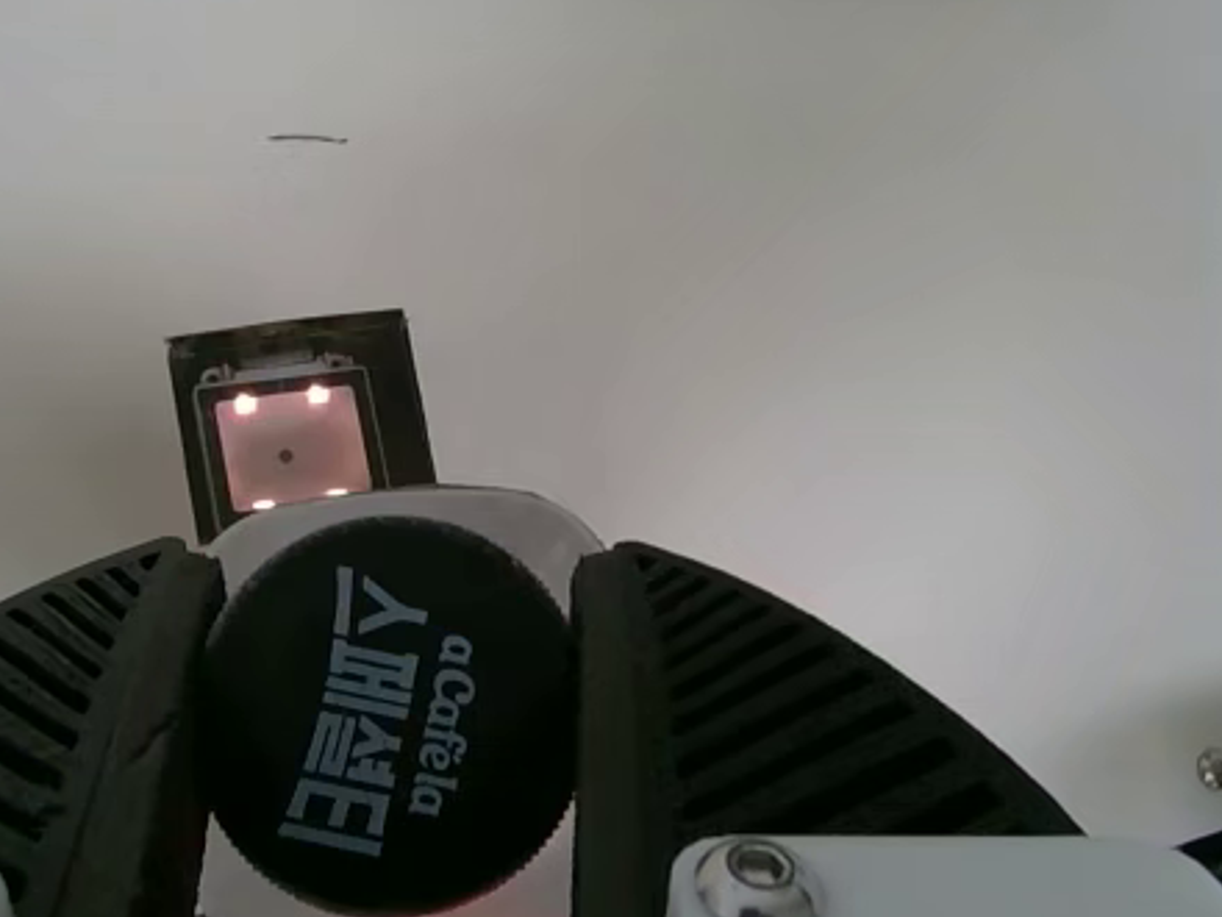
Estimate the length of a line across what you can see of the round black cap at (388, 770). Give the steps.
True span ≈ 3.8 cm
Opposite edges: (388, 518), (388, 915)
Apparent span = 915 - 518 = 397 px
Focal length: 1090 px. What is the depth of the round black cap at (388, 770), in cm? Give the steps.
Depth = focal length × true span / apparent span = 1090 × 3.8 / 397 = 10.4 cm
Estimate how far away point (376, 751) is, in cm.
10.5
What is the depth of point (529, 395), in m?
0.335
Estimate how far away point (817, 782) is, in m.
0.084
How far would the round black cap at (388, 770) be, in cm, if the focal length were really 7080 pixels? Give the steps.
Depth = focal length × true span / apparent span = 7080 × 3.8 / 397 = 67.8 cm
